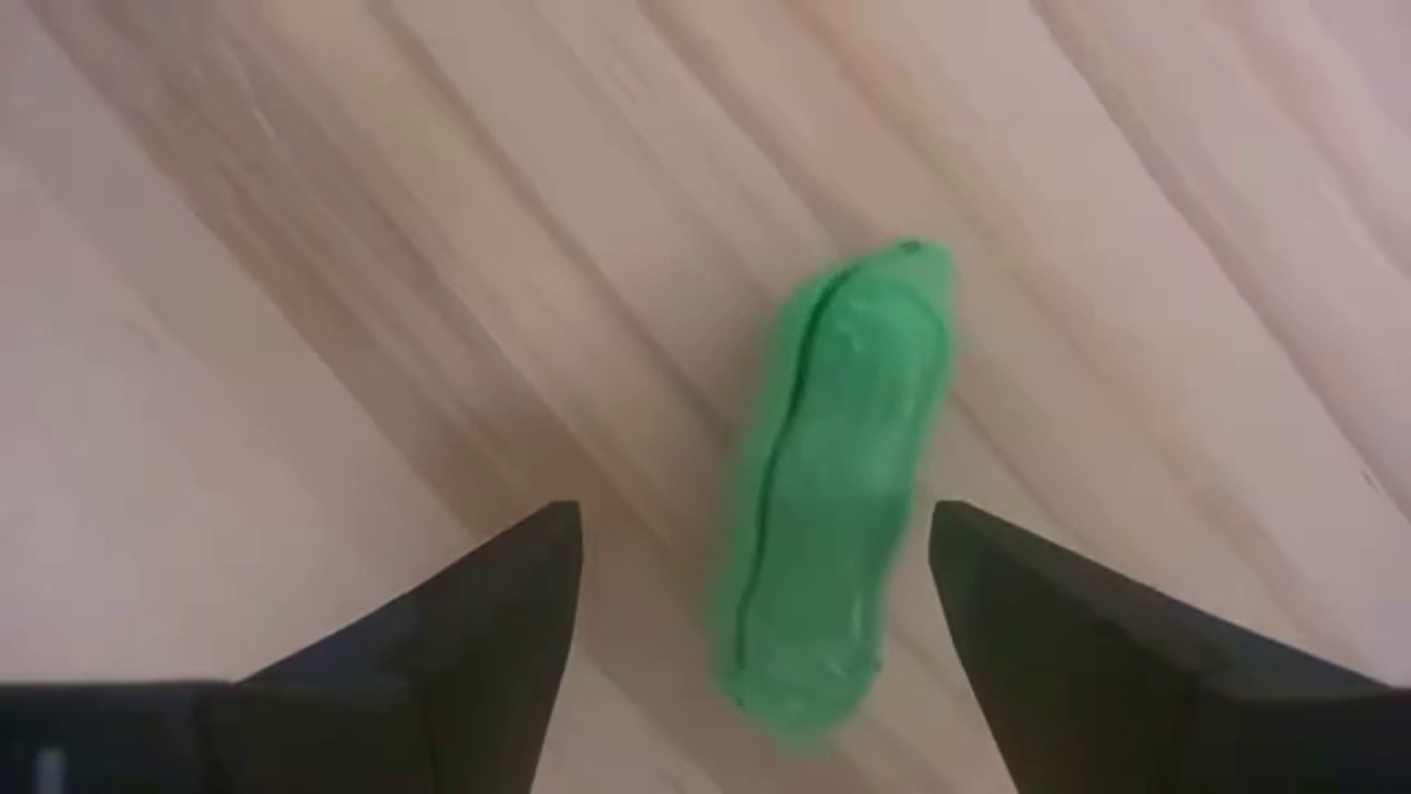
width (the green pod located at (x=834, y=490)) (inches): 1.2
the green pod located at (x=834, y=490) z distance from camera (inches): 4.5
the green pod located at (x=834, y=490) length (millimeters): 84
